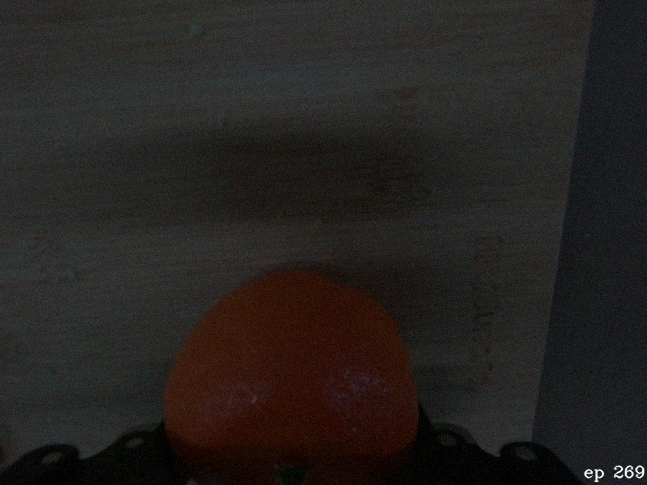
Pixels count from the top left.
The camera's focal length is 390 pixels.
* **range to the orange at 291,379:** 3.9 inches
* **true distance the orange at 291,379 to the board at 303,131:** 2.9 inches
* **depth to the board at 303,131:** 4.8 inches
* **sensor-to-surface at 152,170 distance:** 4.9 inches
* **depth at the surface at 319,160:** 4.9 inches
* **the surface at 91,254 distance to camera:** 5.3 inches
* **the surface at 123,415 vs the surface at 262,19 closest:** the surface at 262,19
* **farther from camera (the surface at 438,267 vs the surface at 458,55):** the surface at 438,267
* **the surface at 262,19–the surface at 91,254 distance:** 3.8 inches
